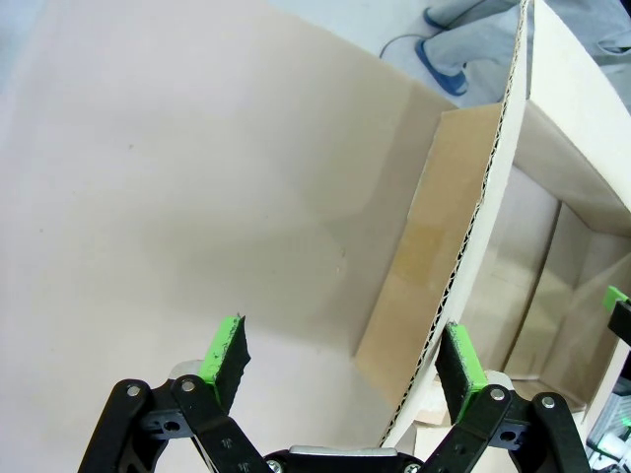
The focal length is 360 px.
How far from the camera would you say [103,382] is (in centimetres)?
25.3

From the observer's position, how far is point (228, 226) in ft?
0.885

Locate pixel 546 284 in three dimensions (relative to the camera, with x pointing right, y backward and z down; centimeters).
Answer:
(30.6, -40.5, 5.7)

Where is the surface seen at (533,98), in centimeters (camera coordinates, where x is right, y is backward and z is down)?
(16.0, -21.5, -10.6)

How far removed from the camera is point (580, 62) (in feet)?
0.779

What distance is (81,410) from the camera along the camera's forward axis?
0.248 meters

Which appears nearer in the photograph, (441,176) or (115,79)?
(115,79)

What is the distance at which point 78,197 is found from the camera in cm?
22.7

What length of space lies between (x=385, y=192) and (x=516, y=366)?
0.317m

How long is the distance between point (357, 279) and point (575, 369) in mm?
373

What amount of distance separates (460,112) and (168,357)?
0.332 metres

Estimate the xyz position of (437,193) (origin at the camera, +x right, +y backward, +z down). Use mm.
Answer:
(104, -294, -41)

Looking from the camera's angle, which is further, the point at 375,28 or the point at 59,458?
the point at 375,28

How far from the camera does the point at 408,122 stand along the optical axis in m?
0.304

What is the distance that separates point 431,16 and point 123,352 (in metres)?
1.425

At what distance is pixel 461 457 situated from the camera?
0.228ft

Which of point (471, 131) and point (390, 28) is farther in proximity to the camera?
point (390, 28)

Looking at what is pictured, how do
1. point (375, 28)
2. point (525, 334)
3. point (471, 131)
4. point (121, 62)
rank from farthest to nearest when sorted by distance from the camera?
point (375, 28)
point (525, 334)
point (471, 131)
point (121, 62)

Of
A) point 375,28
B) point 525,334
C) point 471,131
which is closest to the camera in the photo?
point 471,131

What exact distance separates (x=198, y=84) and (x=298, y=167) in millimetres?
102

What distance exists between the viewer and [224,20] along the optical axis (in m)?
0.237

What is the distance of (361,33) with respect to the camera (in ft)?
3.515

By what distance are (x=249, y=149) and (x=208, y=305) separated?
128 mm
